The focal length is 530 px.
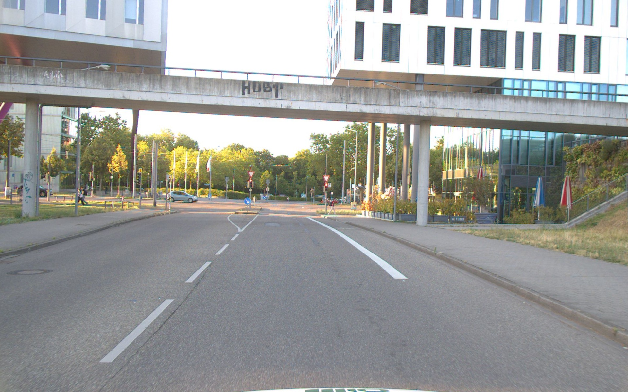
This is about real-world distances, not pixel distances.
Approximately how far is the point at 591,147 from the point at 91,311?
123ft

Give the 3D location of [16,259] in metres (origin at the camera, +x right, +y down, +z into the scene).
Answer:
(-7.01, 1.47, 12.24)

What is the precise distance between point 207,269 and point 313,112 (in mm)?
18572

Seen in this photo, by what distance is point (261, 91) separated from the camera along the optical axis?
2673cm

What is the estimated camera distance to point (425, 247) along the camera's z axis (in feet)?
49.5

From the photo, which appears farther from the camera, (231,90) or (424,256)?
(231,90)

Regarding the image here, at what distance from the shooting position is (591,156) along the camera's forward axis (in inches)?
1442

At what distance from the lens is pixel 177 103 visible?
2692cm

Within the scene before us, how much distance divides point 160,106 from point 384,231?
1430cm

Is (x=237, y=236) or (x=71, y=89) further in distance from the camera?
(x=71, y=89)

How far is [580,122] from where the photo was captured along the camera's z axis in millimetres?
28227

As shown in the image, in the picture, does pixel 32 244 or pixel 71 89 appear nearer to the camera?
pixel 32 244

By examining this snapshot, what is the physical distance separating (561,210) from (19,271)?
2965cm

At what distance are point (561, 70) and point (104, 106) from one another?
107 feet

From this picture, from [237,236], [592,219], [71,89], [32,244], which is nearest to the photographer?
[32,244]

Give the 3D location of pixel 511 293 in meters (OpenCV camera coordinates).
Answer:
(2.97, 1.49, 8.18)

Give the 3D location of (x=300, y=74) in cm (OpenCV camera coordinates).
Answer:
(-95, -575, 2704)

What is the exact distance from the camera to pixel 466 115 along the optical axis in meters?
27.6

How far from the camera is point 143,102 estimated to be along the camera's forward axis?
2682cm

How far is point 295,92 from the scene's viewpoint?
26923mm

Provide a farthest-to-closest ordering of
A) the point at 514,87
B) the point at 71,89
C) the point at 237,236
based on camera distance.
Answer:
the point at 514,87 → the point at 71,89 → the point at 237,236

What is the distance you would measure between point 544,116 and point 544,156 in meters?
16.6

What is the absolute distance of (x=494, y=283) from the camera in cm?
918
